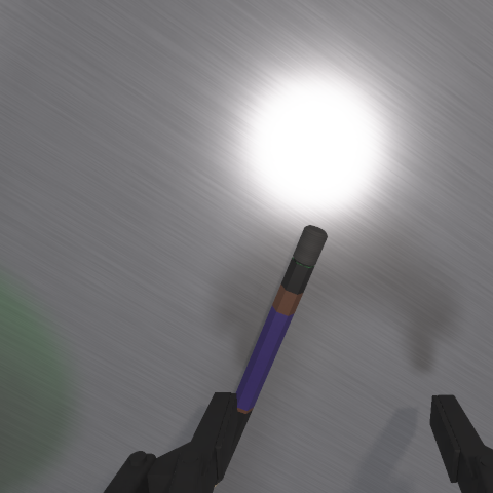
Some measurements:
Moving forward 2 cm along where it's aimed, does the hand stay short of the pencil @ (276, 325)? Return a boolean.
false
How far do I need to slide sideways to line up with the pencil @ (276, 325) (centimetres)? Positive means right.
-2.1
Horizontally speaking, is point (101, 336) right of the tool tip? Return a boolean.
false
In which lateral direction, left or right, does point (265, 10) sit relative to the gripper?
left
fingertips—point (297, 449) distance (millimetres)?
41
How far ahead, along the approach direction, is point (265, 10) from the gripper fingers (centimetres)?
1.3
